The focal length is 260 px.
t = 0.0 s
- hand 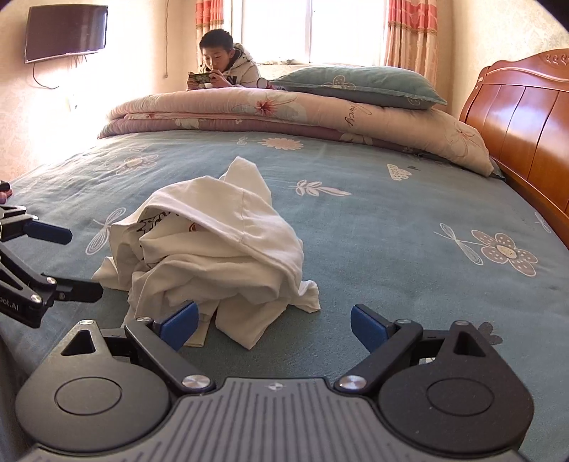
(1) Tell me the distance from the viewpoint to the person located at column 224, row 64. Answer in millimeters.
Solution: 1218 millimetres
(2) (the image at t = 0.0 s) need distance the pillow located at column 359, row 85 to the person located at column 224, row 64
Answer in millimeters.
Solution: 811 millimetres
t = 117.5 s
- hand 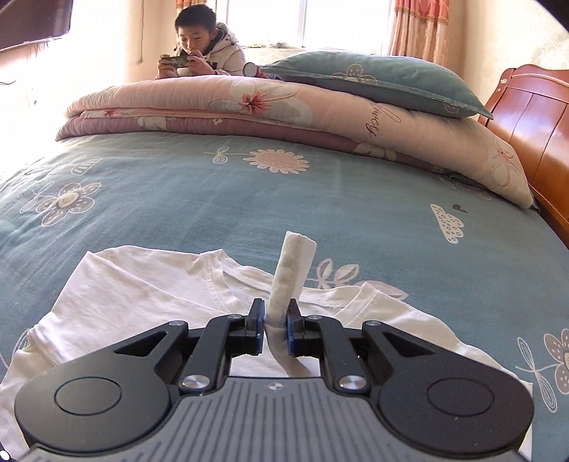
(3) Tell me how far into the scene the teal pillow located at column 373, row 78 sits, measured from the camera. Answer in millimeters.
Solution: 625 millimetres
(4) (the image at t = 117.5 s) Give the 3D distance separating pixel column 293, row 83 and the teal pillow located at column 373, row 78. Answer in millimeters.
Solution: 241 millimetres
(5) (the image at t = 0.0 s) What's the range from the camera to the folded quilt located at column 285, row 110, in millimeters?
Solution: 907 millimetres
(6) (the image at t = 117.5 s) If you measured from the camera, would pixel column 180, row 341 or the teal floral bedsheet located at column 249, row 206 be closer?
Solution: Pixel column 180, row 341
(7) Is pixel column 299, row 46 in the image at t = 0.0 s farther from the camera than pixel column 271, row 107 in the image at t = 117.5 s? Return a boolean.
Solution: True
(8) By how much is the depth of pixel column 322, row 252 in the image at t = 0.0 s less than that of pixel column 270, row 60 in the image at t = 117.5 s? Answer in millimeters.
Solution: 1521 millimetres
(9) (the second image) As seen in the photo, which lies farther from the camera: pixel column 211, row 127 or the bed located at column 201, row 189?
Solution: Pixel column 211, row 127
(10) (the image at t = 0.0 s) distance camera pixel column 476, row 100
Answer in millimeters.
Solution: 1037 millimetres
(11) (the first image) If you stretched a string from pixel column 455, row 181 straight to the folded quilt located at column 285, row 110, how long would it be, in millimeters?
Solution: 649 millimetres
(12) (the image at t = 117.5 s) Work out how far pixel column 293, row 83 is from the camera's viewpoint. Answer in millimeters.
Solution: 669 millimetres
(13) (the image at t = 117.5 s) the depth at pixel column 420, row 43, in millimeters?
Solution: 1381 millimetres
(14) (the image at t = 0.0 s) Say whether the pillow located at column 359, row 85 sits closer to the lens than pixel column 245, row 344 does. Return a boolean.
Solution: False
